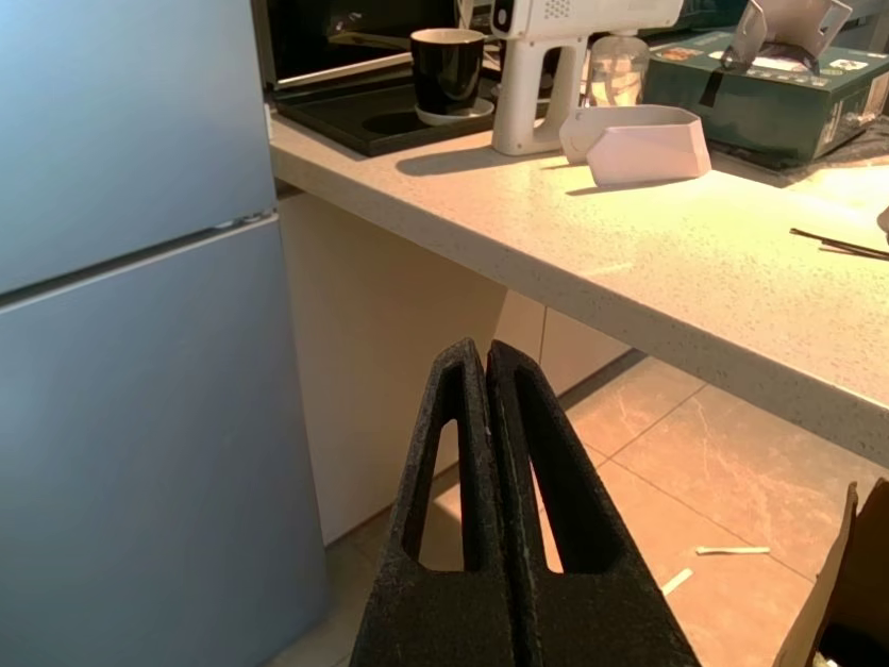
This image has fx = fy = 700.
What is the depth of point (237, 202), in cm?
76.9
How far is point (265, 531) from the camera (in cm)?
104.0
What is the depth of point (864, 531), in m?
1.058
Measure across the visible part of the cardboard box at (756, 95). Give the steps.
True size ~ 28.5 cm
Opposite edges: (645, 80), (880, 112)
Size in the image = sqrt((880 - 645)**2 + (112 - 80)**2) = 237 px
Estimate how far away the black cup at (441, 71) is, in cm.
86.7
